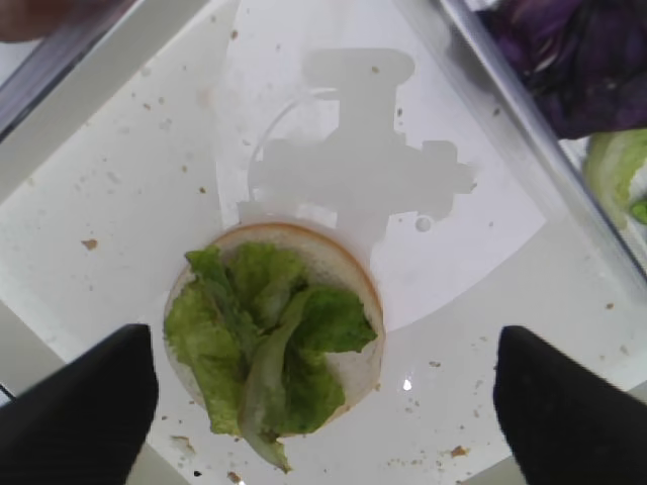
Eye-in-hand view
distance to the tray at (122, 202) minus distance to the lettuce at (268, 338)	1.4 inches
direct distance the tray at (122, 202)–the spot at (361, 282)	4.1 inches
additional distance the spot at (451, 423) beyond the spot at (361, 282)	1.3 inches
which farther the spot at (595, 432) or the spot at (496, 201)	the spot at (496, 201)
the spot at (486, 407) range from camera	9.0 inches
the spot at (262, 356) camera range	6.8 inches
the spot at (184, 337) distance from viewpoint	8.0 inches
